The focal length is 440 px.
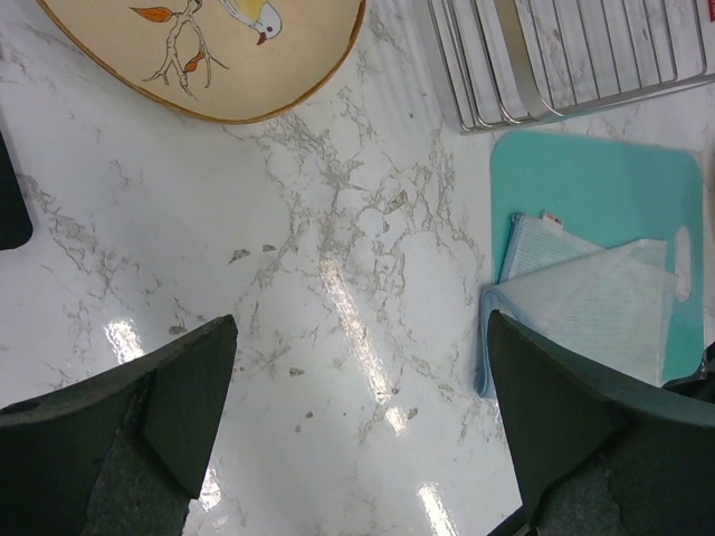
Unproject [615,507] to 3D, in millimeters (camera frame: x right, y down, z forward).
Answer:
(43, 41, 74)

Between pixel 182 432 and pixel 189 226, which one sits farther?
pixel 189 226

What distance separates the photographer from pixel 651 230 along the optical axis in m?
0.462

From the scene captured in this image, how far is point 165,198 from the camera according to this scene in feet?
0.910

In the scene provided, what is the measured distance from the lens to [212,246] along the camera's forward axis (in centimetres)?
28.9

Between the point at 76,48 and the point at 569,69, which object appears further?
the point at 569,69

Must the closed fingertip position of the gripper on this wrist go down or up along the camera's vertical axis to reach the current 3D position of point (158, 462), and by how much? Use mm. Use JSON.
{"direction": "down", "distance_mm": 23}

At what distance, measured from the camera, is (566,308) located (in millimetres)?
386

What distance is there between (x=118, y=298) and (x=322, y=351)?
13.8 cm

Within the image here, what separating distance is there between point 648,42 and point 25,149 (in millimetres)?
566

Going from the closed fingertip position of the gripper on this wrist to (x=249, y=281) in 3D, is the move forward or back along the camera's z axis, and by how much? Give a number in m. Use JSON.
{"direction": "forward", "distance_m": 0.149}

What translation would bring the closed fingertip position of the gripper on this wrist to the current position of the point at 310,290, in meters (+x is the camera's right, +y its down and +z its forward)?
(-0.037, -0.003, 0.166)

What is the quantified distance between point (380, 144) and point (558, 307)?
20.8cm

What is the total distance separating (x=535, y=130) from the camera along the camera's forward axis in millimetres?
397

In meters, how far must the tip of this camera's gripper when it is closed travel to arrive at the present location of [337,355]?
0.182

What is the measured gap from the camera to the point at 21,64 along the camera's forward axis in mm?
247

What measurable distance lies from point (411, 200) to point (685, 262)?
1.165 feet

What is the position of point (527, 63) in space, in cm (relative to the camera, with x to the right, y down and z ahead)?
(9.4, -11.8, 24.9)

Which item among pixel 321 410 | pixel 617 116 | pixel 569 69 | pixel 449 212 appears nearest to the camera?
pixel 321 410

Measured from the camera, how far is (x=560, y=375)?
0.092 m

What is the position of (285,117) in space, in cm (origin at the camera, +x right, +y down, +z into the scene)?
(-5.5, -10.7, 30.7)

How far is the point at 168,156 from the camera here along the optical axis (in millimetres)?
277

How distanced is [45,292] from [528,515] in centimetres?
27.3

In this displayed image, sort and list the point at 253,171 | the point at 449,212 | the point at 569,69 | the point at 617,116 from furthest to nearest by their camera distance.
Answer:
1. the point at 617,116
2. the point at 569,69
3. the point at 449,212
4. the point at 253,171

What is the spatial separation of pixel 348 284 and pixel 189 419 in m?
0.220

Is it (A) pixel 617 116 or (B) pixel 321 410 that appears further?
(A) pixel 617 116

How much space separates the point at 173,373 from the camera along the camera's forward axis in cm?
10.2
